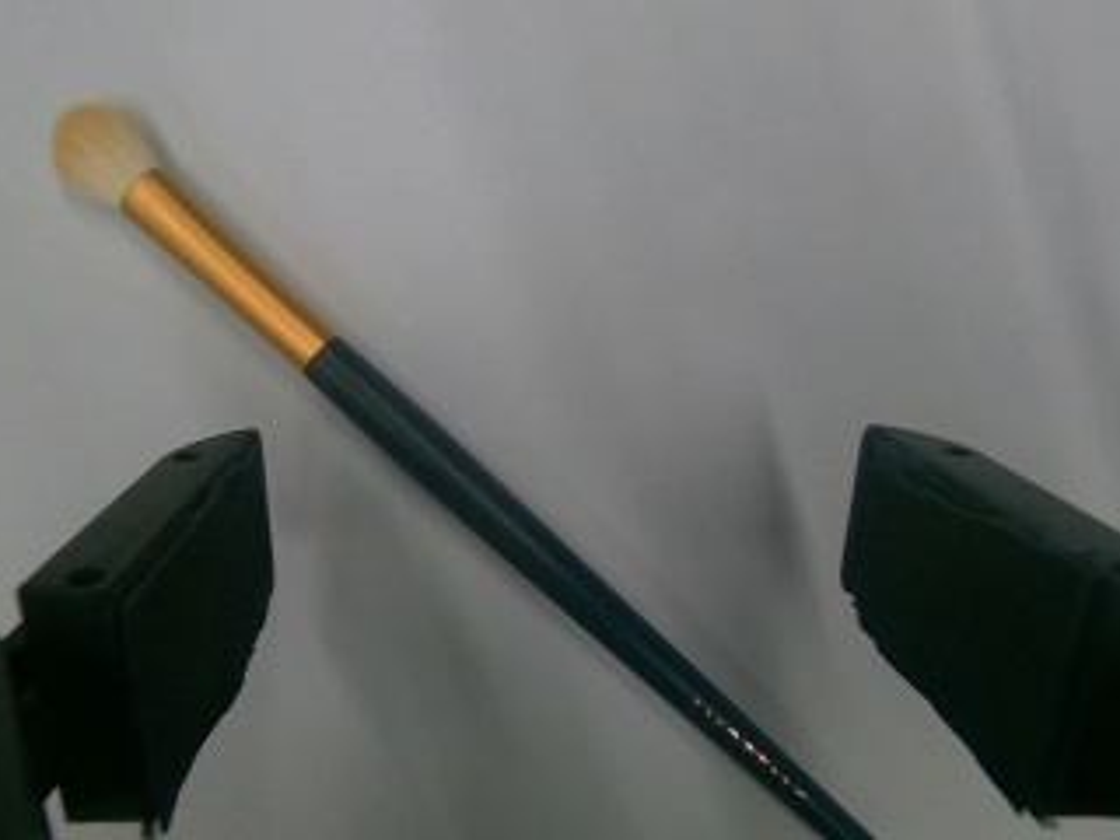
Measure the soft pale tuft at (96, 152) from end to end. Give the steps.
Actual size ≈ 1.2 cm
Endpoints: (69, 181), (130, 119)
Apparent size = √((130 - 69)² + (181 - 119)²) = 87 px
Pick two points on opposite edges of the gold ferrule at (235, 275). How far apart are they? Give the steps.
Actual size ≈ 3.3 cm
Endpoints: (133, 184), (318, 349)
Apparent size = √((318 - 133)² + (349 - 184)²) = 248 px
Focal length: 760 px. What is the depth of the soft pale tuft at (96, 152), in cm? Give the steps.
Distance from the camera = focal length · actual size / apparent size = 760 · 1.2 / 87 = 10.5 cm
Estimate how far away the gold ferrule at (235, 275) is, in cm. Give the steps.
Distance from the camera = focal length · actual size / apparent size = 760 · 3.3 / 248 = 10.1 cm
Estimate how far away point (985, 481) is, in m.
0.075
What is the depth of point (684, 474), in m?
0.112
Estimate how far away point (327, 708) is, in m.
0.116
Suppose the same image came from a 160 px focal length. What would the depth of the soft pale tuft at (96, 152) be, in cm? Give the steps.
Distance from the camera = focal length · actual size / apparent size = 160 · 1.2 / 87 = 2.2 cm
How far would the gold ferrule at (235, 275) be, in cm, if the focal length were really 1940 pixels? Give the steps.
Distance from the camera = focal length · actual size / apparent size = 1940 · 3.3 / 248 = 25.8 cm
